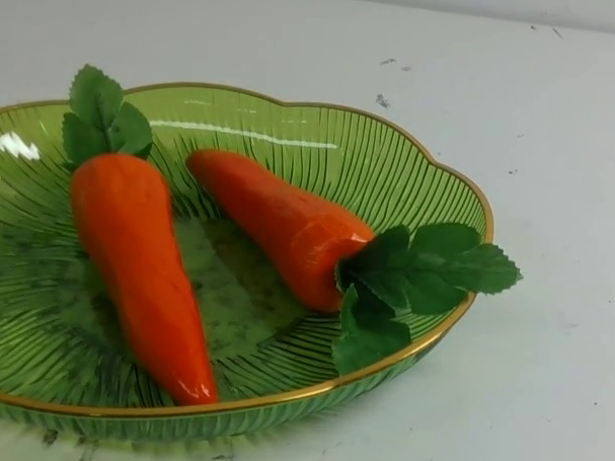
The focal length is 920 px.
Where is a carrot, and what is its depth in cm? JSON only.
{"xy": [120, 191], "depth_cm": 37.8}
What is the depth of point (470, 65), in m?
0.648
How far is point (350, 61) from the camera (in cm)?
62.8
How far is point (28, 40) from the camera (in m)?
0.601
